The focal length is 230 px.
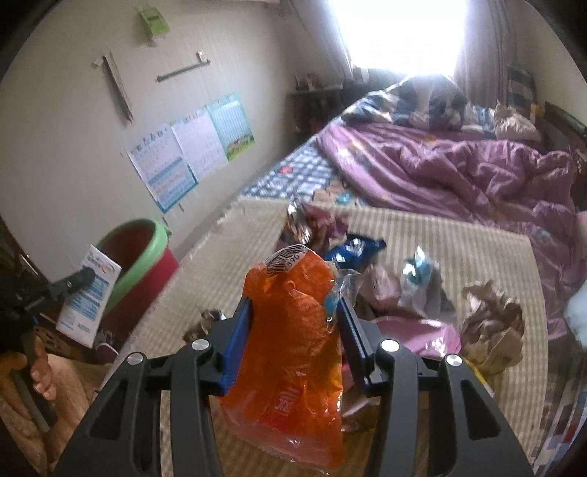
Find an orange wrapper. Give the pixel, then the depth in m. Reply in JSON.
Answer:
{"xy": [294, 360], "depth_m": 0.095}

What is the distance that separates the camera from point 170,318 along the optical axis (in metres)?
0.27

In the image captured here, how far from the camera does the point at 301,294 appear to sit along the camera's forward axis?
0.11m

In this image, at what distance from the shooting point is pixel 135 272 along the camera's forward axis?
0.27m

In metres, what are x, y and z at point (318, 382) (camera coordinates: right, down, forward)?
(0.011, 0.064, 0.092)

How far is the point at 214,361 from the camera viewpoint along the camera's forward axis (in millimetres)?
70

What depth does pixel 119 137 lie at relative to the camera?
1.03m

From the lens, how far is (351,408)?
13.5cm

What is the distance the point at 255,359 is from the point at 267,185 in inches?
43.71

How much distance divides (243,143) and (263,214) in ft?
6.36

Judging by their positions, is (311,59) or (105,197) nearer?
(105,197)

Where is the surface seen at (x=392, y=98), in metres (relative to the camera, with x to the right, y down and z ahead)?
(0.766, -1.168, 1.358)

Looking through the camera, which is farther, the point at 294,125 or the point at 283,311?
the point at 294,125

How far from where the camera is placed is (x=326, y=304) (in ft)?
0.36

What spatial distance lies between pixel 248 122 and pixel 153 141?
1.02 metres

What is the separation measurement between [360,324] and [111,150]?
1678 mm

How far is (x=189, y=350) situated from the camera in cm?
6.9

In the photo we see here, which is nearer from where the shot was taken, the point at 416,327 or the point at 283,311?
the point at 283,311
